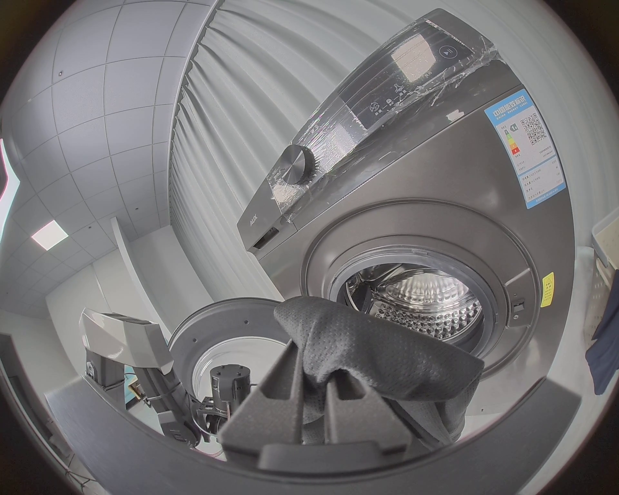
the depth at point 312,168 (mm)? 221 mm.
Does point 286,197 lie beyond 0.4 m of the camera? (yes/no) No.
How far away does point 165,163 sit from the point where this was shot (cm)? 199.7 cm.
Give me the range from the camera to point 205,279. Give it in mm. 3122 mm.
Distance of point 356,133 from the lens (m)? 0.165 m.
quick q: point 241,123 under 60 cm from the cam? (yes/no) No.
